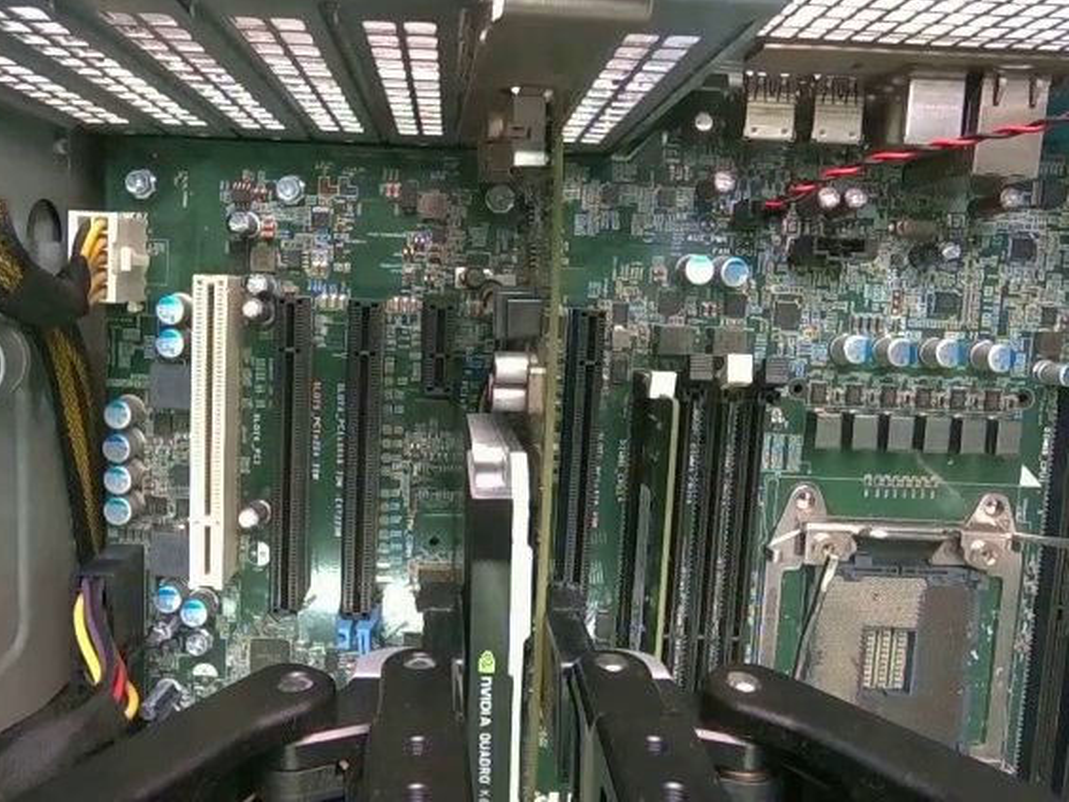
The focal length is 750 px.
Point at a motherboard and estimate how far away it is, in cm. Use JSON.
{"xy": [800, 393], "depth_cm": 21.4}
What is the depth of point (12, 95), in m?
0.16
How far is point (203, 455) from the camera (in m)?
0.20
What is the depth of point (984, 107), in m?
0.18
